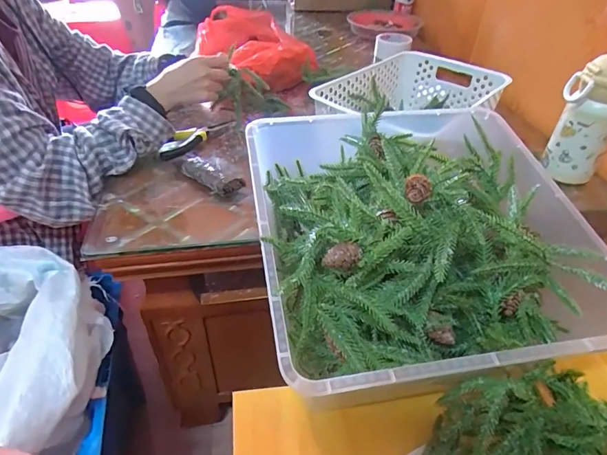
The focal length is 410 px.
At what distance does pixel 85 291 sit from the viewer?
0.662 metres

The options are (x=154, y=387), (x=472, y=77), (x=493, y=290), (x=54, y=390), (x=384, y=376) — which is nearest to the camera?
(x=384, y=376)

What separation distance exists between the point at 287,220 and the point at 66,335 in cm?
35.6

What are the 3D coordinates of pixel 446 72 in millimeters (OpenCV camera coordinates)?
(266, -288, 761)

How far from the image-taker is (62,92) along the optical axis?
882 mm

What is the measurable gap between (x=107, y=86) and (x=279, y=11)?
106.6 centimetres

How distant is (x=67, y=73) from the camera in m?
0.868

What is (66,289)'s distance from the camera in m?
0.627

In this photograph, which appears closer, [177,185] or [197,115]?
[177,185]

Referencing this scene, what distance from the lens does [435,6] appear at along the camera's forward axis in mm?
1366

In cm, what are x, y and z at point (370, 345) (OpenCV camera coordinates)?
(5.5, 9.7, 33.6)

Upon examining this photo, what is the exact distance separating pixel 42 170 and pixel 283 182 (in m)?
0.359

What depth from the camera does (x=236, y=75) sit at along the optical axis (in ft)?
2.445

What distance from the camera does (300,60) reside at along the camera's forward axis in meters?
0.917

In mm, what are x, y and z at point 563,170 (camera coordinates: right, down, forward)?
(405, -89, 638)

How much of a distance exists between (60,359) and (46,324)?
57mm

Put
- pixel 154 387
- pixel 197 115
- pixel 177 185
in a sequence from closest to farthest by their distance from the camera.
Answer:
1. pixel 177 185
2. pixel 197 115
3. pixel 154 387

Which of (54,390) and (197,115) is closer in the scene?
(54,390)

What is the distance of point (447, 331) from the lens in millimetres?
343

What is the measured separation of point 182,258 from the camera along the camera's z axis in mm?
528

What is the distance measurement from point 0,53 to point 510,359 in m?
0.741

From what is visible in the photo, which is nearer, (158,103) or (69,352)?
(69,352)

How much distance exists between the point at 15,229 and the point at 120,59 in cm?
43.2
